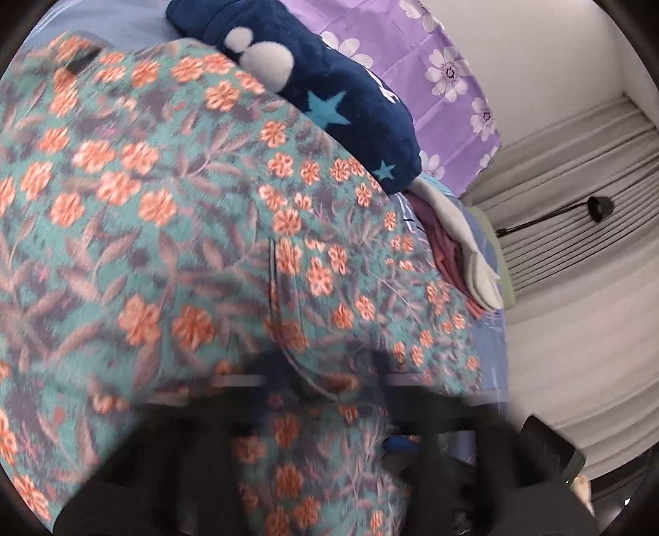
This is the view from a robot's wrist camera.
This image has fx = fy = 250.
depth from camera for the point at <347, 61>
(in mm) approx. 209 mm
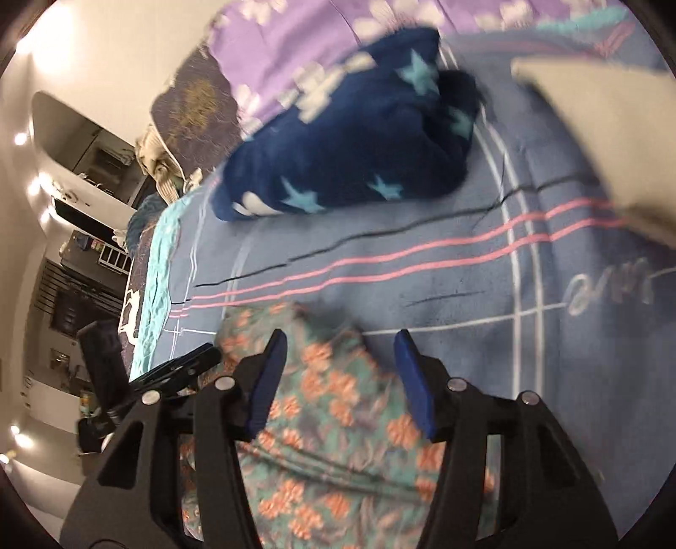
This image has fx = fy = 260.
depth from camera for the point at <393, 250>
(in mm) approx. 176 mm
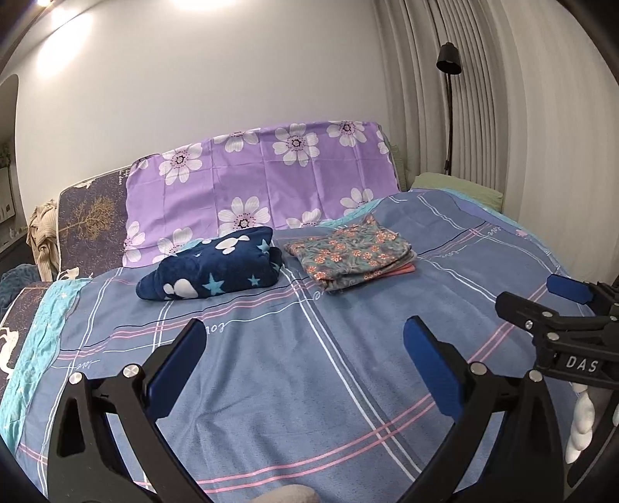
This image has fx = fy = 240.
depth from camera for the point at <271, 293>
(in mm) approx. 493 mm
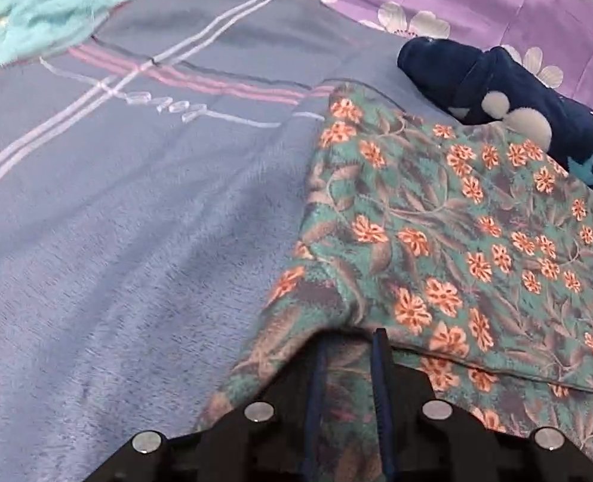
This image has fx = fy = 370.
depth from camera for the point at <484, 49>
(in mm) approx. 694 mm
